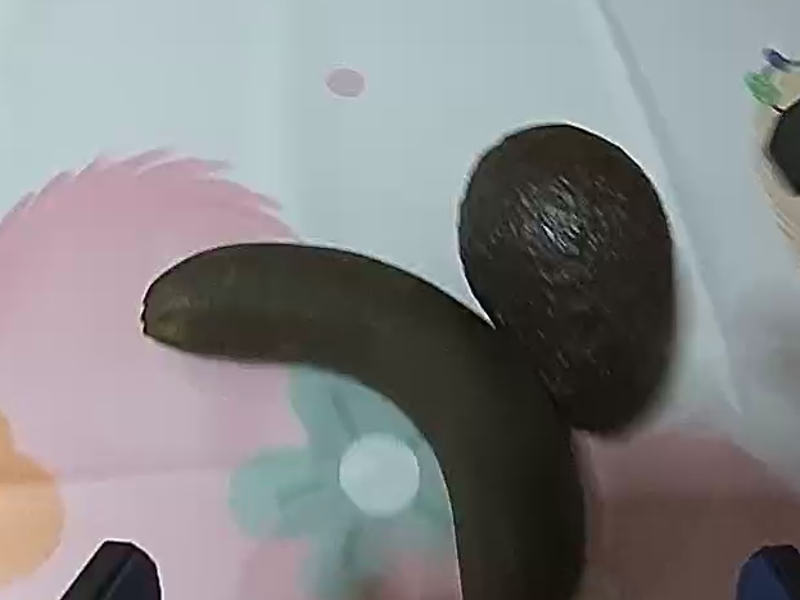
To crop this photo so the avocado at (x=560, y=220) stays in but the banana is cut off, which side should I trim from, left or right?
(A) right (B) left
Answer:
(B)
If this photo were flipped horizontally, which side of the banana would the avocado appear on, left or right?
(A) right (B) left
Answer:
(B)
If each object's y is its pixel distance from the top edge of the image, which is farther from zero, the banana or the avocado?
(A) the banana (B) the avocado
Answer:
(A)
